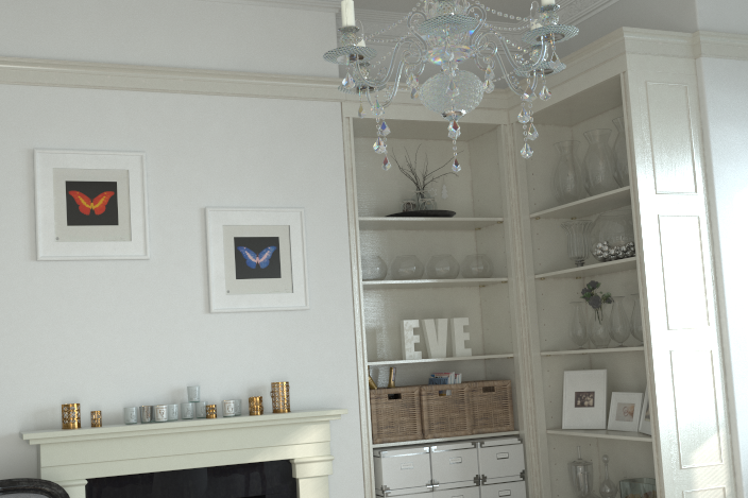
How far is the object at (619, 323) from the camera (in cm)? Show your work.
Edge pixels: (617, 296), (620, 345)
Actual size ≈ 24.2 cm
Size in the image = √((620 − 617)² + (345 − 296)²) = 49 px
Focal length ≈ 940 px
Distance = focal length × actual size / size in the image = 940 × 24.2 / 49 = 464.2 cm
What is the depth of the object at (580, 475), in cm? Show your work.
Edge pixels: (578, 446), (582, 497)
Actual size ≈ 26.6 cm
Size in the image = √((582 − 578)² + (497 − 446)²) = 51 px
Distance = focal length × actual size / size in the image = 940 × 26.6 / 51 = 490.3 cm
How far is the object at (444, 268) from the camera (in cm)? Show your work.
Edge pixels: (426, 266), (459, 266)
Actual size ≈ 17.9 cm
Size in the image = 459 − 426 = 33 px
Distance = focal length × actual size / size in the image = 940 × 17.9 / 33 = 509.9 cm
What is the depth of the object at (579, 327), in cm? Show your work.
Edge pixels: (578, 300), (578, 348)
Actual size ≈ 25.0 cm
Size in the image = 348 − 300 = 48 px
Distance = focal length × actual size / size in the image = 940 × 25.0 / 48 = 489.6 cm
